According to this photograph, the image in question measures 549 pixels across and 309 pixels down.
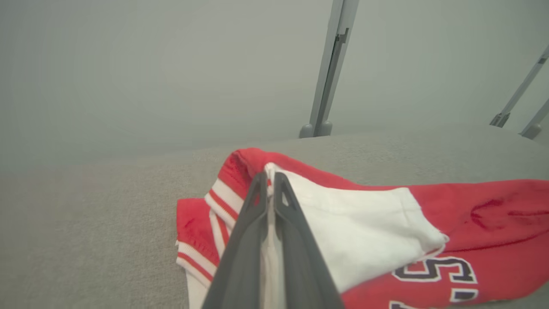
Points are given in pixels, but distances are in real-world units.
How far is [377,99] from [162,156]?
660 mm

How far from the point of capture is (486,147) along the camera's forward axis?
14.99 inches

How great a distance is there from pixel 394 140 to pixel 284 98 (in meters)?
0.310

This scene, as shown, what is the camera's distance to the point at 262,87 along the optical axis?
0.531 metres

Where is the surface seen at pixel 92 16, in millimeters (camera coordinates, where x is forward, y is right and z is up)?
(347, -322, 263)

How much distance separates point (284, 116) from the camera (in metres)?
0.604

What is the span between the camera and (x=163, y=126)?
50.4 cm

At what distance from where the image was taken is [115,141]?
0.483m

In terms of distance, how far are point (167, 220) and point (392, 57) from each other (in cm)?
70.8

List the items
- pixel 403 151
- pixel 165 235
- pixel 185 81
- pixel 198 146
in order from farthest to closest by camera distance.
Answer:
1. pixel 198 146
2. pixel 185 81
3. pixel 403 151
4. pixel 165 235

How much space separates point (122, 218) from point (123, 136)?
14.83 inches

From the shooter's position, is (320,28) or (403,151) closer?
(403,151)

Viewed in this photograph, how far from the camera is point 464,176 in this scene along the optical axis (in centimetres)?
29.0

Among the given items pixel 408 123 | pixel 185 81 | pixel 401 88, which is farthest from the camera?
pixel 408 123

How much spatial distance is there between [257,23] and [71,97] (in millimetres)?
412

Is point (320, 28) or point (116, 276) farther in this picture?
point (320, 28)

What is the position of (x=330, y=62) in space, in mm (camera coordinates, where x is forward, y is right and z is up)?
(562, 149, 276)

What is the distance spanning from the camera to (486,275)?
0.489 ft

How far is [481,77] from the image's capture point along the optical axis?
752 mm

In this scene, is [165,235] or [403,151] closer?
[165,235]

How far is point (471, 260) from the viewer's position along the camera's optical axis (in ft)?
0.522

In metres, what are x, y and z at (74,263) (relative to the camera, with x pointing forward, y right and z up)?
(0.156, -0.158, -0.078)

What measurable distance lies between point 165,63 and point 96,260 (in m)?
0.404
